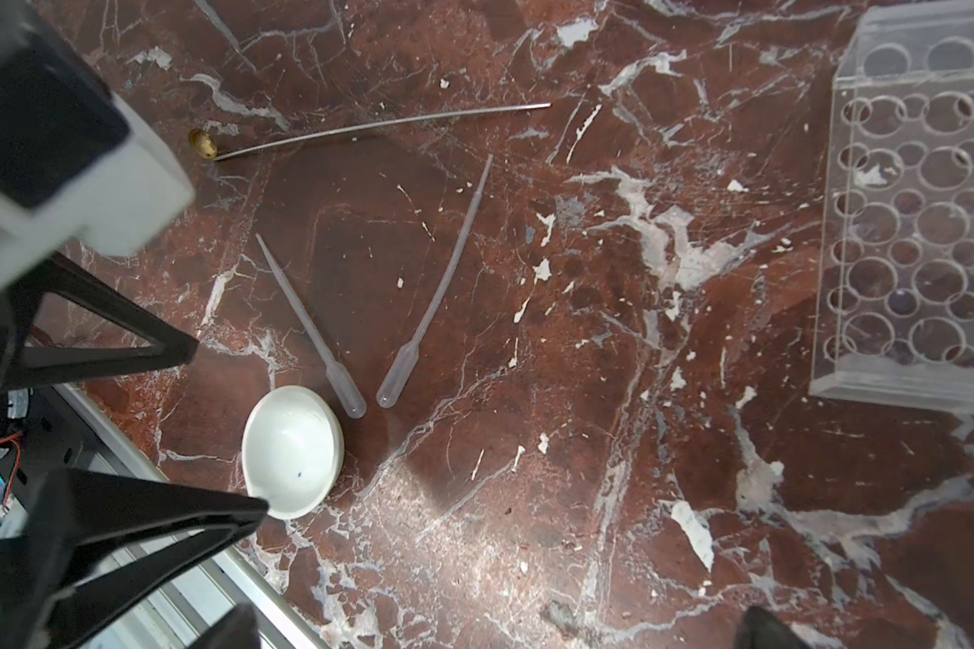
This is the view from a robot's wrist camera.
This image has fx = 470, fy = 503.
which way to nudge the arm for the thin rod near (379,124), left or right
left
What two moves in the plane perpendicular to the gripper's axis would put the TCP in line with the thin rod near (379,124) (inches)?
left: 2.5, then up: 3.0
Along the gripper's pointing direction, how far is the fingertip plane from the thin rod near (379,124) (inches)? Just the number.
9.9
